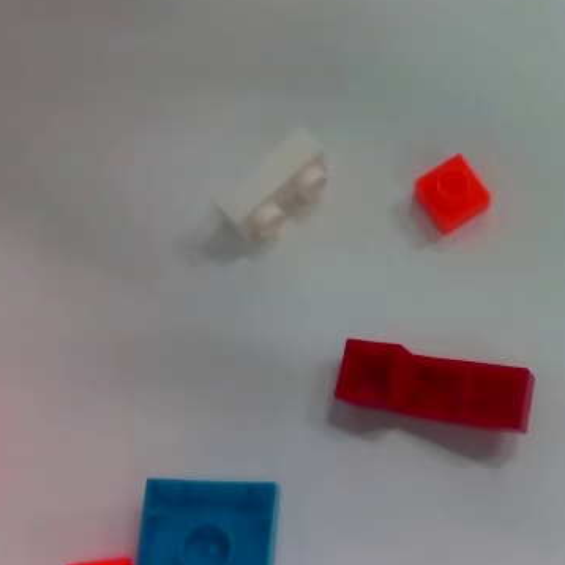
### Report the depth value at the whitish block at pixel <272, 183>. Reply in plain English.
Maybe 25.6 cm.

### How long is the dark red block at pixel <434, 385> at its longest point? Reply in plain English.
I make the dark red block at pixel <434, 385> about 4.9 cm.

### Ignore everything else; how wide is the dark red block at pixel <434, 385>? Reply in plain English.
Something like 1.6 cm.

